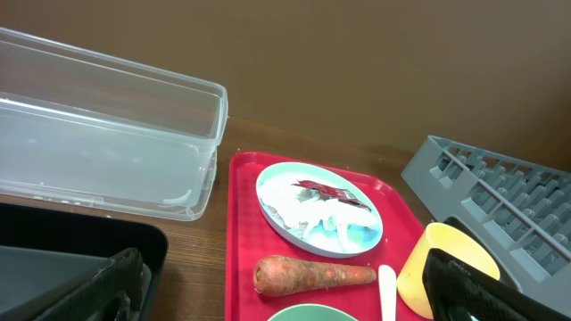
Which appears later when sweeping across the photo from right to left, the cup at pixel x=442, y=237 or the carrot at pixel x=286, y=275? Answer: the carrot
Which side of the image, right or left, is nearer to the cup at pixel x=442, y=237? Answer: right
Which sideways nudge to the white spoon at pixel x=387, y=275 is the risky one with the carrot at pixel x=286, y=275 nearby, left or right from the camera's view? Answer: left
